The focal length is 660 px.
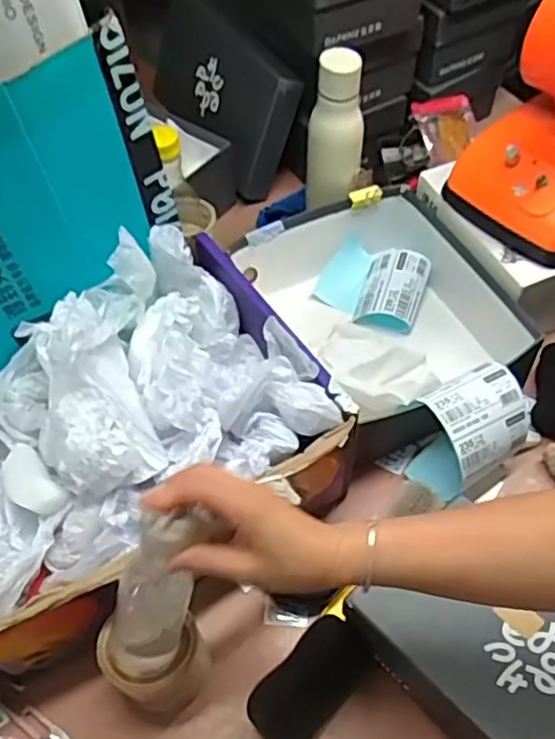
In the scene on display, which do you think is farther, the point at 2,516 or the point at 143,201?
the point at 143,201

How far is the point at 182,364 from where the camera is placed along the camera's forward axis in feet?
1.996

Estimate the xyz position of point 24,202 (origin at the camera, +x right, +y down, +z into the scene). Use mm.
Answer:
(-213, -129, 625)

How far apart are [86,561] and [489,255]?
0.557 m

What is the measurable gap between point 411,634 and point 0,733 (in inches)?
15.55

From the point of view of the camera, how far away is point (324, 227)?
89.6cm

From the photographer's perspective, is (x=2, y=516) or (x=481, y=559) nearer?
(x=481, y=559)

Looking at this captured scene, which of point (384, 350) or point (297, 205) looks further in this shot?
point (297, 205)

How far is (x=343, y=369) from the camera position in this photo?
693 millimetres

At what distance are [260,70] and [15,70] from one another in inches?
18.21

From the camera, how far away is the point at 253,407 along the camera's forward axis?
0.633m

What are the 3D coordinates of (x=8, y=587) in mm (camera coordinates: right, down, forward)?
(-224, 187, 536)

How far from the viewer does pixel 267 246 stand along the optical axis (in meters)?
0.876

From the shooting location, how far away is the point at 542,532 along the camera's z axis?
40.4 centimetres

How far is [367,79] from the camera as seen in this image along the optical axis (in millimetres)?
978

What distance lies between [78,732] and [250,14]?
0.898m

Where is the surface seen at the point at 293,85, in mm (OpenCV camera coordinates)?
(24, -335, 945)

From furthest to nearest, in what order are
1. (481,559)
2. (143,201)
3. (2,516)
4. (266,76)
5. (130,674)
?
1. (266,76)
2. (143,201)
3. (2,516)
4. (130,674)
5. (481,559)

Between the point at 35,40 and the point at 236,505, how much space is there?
379 mm

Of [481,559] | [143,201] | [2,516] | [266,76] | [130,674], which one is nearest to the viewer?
[481,559]

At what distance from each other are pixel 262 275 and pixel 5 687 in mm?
563

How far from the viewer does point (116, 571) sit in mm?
532

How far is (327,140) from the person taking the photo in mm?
876
